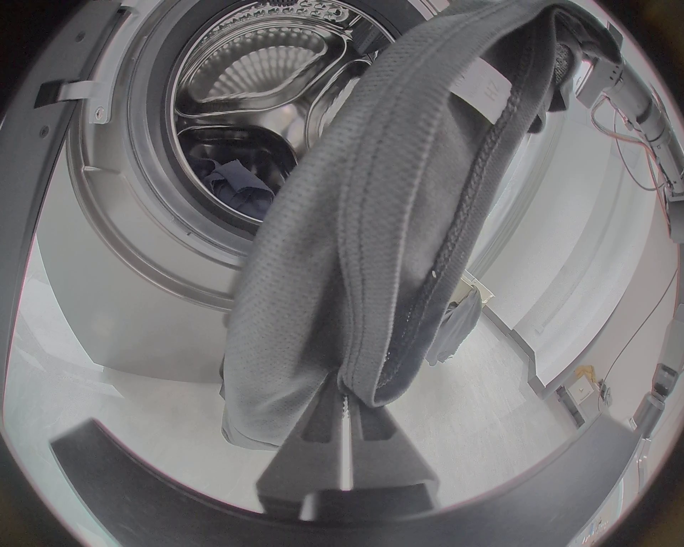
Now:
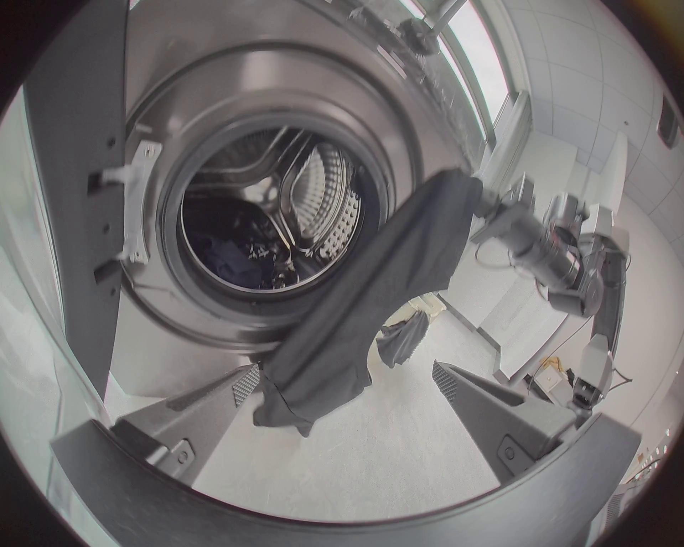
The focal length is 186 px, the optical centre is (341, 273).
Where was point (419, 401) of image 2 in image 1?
[458, 408]
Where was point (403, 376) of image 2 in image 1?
[442, 377]
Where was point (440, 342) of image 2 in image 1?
[476, 342]
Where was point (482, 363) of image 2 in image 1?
[515, 370]
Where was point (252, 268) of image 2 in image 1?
[259, 188]
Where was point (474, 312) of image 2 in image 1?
[512, 311]
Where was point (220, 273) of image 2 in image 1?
[214, 190]
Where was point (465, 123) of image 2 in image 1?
out of view
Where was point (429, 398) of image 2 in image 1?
[469, 405]
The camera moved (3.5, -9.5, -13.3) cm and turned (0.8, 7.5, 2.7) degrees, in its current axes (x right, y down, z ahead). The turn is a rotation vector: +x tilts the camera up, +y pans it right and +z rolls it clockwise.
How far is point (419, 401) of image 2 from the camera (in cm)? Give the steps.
Same point in image 1: (458, 408)
Lens distortion: too large to triangulate
Depth ≈ 70.3 cm
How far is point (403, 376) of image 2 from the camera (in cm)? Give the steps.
Same point in image 1: (442, 377)
Lens distortion: too large to triangulate
Depth ≈ 81.8 cm
